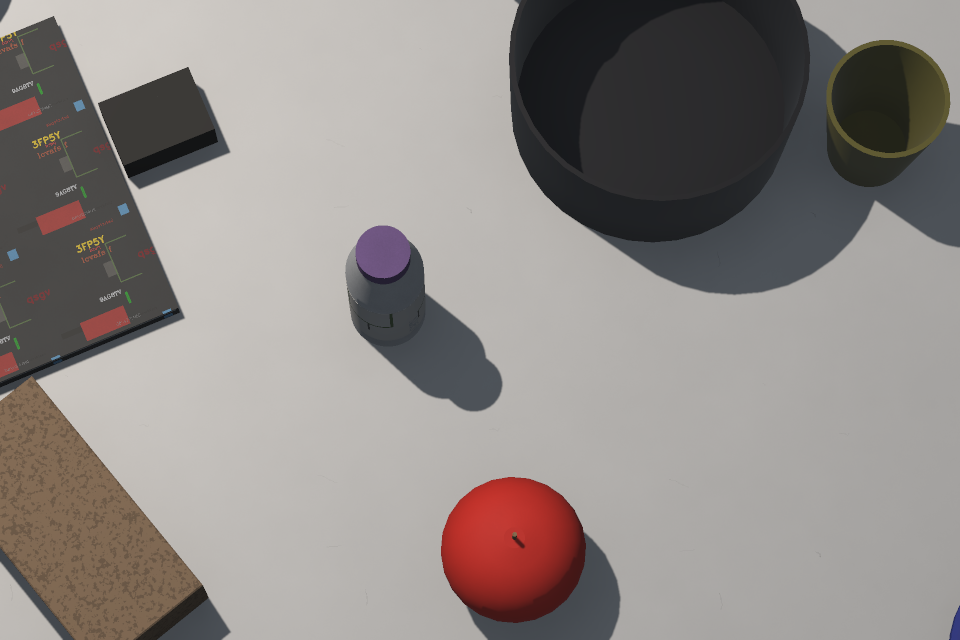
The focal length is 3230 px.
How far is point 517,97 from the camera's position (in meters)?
1.81

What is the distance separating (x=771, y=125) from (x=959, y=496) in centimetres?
24.5

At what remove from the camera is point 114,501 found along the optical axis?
180.7 cm

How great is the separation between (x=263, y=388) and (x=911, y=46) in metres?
0.42

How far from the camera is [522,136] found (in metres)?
1.85

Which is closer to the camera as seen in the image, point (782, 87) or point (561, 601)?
point (561, 601)

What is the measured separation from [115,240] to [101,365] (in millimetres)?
73

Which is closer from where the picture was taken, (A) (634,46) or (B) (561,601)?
(B) (561,601)

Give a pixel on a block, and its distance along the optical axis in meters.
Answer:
[158,122], 1.881 meters

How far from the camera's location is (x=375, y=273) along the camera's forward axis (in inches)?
69.04

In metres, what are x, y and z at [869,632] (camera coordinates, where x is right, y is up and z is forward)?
(0.222, -0.178, 1.836)

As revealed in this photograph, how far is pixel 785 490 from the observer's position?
1.86 meters

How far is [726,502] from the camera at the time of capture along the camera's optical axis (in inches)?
72.99

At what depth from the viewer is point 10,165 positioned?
1.89m

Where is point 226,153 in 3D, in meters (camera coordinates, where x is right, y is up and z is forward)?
(-0.150, 0.098, 1.904)

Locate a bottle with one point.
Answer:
(385,287)

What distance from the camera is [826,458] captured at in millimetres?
1860

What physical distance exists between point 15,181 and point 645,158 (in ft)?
1.21
